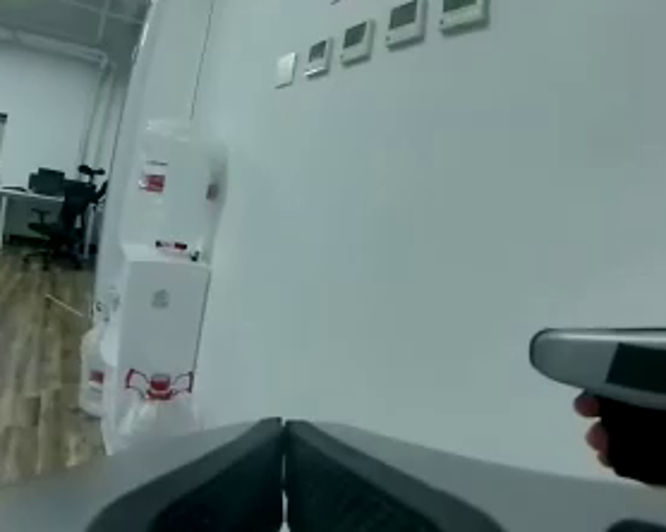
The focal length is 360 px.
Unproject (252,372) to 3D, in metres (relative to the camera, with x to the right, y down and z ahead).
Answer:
(-0.212, 0.291, 0.943)

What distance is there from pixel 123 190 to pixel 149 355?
90.1 centimetres

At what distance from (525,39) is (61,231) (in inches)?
167.84

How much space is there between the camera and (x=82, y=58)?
3.67 metres

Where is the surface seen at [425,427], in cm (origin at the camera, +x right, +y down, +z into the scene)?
(14.7, 25.2, 54.6)

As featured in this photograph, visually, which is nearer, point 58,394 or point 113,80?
point 58,394

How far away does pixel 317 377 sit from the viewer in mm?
745

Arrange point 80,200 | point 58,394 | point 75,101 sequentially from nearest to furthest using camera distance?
point 58,394 → point 80,200 → point 75,101

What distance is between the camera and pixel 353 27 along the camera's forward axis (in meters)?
0.71

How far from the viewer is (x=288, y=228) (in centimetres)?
87.0

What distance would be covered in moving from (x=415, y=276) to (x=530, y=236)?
0.19 m

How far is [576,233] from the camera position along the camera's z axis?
16.19 inches

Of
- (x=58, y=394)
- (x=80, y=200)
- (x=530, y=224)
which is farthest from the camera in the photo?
(x=80, y=200)

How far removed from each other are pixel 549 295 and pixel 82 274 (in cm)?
428.6

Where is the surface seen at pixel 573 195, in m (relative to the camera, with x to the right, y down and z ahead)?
(0.301, -0.083, 0.413)

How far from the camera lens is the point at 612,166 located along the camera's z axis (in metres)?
0.38

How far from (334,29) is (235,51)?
24.29 inches

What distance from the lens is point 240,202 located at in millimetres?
1070

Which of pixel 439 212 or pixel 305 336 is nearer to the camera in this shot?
pixel 439 212

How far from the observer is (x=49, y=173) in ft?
11.85

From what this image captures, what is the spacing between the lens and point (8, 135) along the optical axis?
3346 millimetres

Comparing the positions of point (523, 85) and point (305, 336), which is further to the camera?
point (305, 336)

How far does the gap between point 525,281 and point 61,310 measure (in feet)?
10.16
